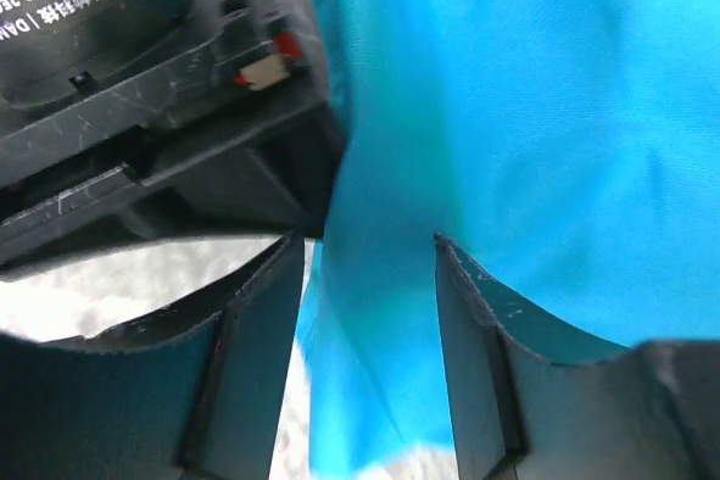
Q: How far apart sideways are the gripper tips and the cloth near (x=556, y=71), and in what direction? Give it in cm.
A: right by 6.6 cm
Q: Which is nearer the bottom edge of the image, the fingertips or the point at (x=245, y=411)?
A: the point at (x=245, y=411)
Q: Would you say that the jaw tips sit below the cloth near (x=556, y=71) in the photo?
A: yes
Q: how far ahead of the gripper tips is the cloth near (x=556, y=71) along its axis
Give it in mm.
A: 62 mm
